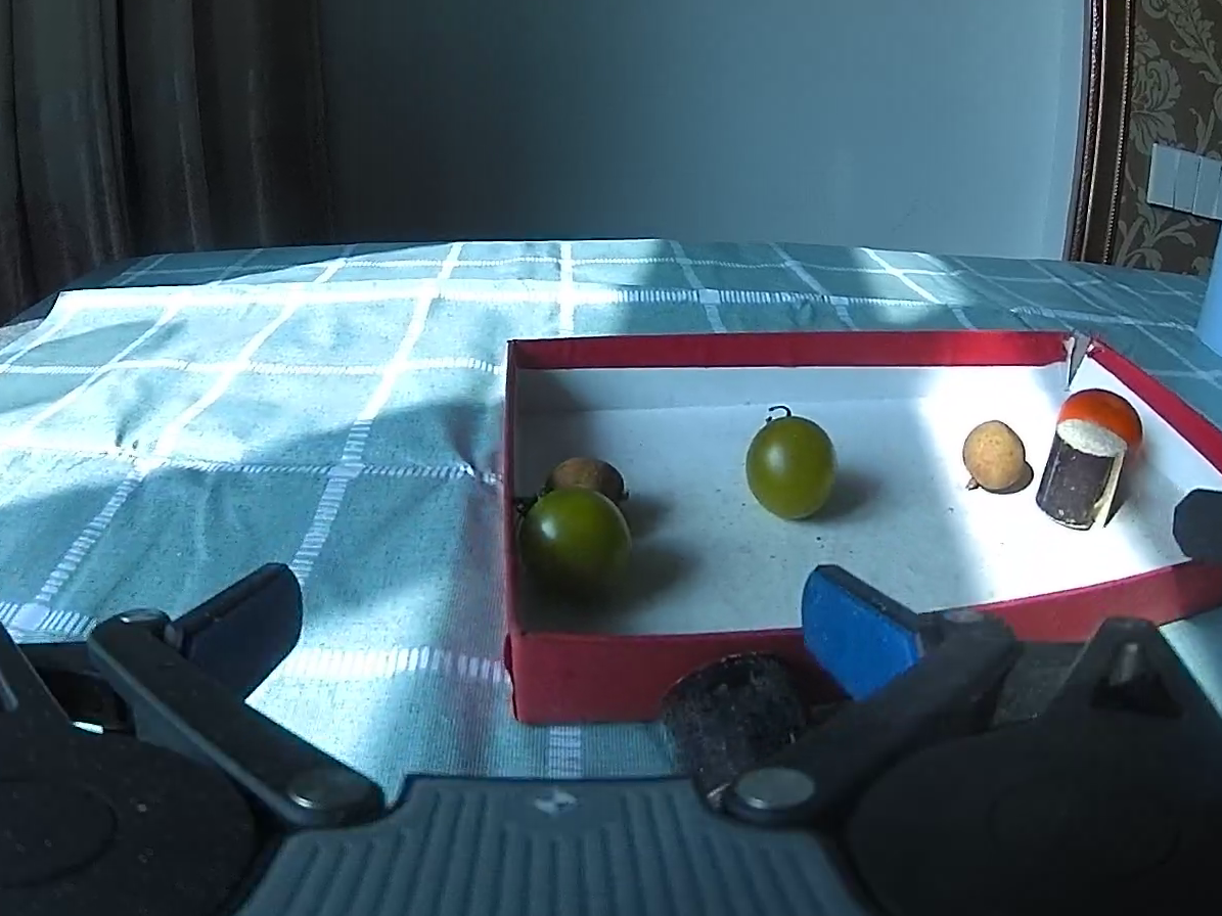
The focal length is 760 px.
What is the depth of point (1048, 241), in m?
0.962
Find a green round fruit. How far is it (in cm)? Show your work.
Location: (787, 459)
Edges: (764, 507), (818, 426)
Apparent size = sqrt((818 - 764)**2 + (507 - 426)**2) = 97 px
Physical size ~ 3.4 cm
Depth = focal length * physical size / apparent size = 760 * 3.4 / 97 = 26.6 cm
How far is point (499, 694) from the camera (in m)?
0.192
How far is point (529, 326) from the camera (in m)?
0.446
